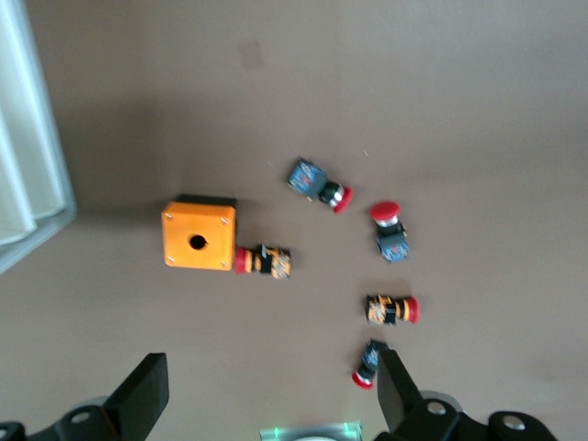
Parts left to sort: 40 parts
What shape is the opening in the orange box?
The opening in the orange box is round.
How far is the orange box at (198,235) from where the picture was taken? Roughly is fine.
0.43 meters.
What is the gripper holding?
Nothing, it looks empty.
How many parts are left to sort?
There are 40 parts left to sort.
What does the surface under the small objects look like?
It is a mostly plain grey-beige surface with a few faint smudges.
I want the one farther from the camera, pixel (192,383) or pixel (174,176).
Pixel (192,383).
